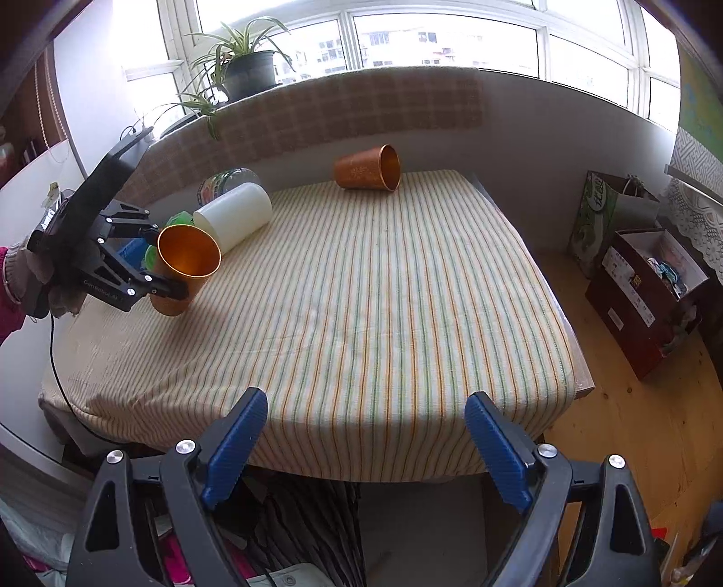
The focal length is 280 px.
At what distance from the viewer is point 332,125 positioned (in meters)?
0.415

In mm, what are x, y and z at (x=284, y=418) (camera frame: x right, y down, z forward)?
(-57, 76, 185)

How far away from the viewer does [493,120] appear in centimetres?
38.7

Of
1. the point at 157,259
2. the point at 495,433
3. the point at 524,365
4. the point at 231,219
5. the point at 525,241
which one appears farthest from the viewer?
the point at 525,241

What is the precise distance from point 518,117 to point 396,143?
0.841 ft

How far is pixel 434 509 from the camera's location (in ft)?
1.404

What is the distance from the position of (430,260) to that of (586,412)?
15.09 inches

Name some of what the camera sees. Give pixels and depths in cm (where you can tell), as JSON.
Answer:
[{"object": "low padded wall", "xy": [316, 113], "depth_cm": 39.5}, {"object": "striped cloth", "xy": [361, 293], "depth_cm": 25.6}, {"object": "cup", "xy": [185, 266]}, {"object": "potted plant", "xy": [244, 68]}, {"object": "bag", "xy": [603, 214]}]

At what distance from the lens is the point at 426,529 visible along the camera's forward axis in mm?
401

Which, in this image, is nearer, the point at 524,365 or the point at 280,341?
the point at 524,365

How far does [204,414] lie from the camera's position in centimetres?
19.4

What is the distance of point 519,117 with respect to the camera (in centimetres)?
37.3

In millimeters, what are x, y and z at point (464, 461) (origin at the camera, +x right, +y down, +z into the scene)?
(83, 121, 195)

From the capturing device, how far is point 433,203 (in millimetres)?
350

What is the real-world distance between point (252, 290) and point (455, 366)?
219 millimetres

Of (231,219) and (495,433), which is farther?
(231,219)

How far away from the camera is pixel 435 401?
0.177 meters

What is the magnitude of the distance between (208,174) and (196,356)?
1.446 ft
